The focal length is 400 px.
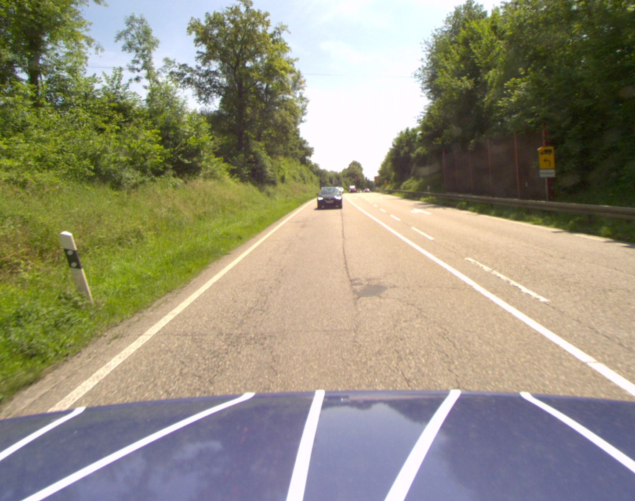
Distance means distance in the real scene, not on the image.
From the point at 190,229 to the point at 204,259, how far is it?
660cm

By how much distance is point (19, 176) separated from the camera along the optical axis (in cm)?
997

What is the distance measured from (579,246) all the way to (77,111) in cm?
1861

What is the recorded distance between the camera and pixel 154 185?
16624 mm

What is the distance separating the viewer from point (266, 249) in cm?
1111

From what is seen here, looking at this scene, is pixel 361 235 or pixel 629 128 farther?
pixel 629 128

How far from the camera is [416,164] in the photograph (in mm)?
68176

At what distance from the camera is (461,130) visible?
3064 centimetres

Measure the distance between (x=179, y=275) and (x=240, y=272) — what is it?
120cm

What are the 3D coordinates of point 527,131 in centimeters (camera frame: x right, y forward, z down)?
(1033, 1892, -584)

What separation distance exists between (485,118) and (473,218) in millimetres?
16559

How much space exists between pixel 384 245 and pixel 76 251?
23.7ft

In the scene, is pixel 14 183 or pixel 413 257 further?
pixel 14 183

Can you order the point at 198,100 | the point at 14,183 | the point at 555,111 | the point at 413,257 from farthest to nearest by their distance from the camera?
the point at 198,100, the point at 555,111, the point at 14,183, the point at 413,257

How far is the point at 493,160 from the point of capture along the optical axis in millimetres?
23705

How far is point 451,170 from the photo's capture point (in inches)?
1344

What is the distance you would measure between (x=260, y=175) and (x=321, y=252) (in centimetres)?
3133

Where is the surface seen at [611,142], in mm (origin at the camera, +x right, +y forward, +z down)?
(11774, 15470, -4336)

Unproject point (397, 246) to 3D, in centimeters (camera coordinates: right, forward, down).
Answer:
(207, 1036, -13)

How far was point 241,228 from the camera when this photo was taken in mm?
15235

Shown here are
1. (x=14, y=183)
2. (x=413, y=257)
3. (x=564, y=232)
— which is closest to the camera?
(x=413, y=257)

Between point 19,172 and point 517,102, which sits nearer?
point 19,172

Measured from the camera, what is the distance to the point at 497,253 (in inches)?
353
